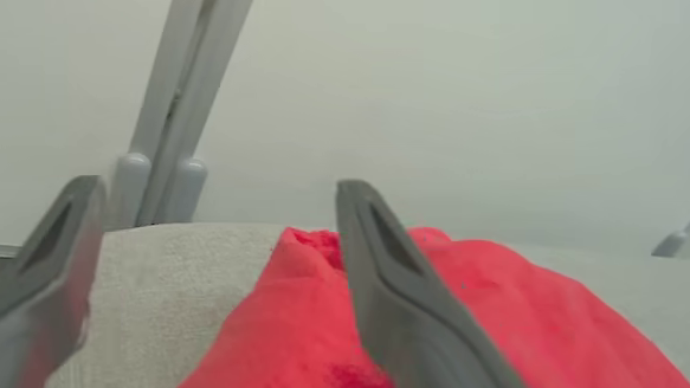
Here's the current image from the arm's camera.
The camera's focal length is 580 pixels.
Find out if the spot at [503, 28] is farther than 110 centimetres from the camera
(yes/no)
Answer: No
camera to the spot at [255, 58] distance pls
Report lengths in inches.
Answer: It's 22.5 inches away.
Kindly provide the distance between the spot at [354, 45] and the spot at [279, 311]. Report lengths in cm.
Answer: Approximately 45.5 centimetres.
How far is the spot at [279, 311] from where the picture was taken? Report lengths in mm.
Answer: Close to 198 millimetres.
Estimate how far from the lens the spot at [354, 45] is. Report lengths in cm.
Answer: The spot at [354, 45] sits about 61.0 centimetres away.
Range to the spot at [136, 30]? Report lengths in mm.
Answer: Its depth is about 502 millimetres.
